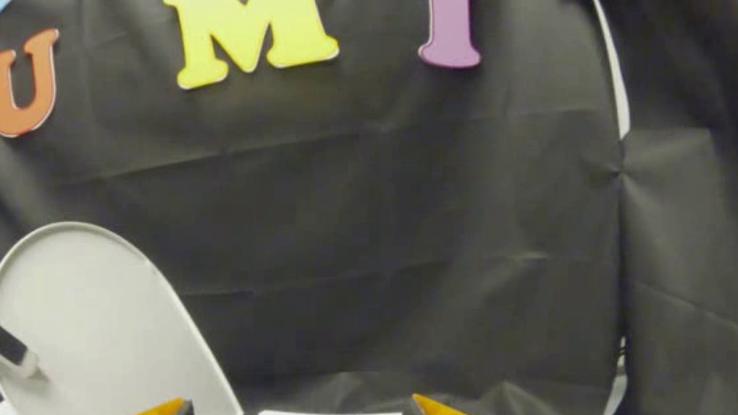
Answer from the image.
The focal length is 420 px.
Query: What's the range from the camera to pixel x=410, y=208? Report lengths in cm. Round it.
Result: 102
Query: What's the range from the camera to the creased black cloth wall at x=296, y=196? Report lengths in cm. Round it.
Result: 101
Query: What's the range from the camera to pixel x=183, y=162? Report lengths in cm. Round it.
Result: 98
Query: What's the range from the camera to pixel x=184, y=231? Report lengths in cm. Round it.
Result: 102
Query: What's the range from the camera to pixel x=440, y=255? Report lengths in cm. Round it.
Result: 106
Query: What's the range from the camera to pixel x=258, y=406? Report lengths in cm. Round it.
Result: 115
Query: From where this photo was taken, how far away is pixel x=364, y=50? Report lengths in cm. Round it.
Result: 92
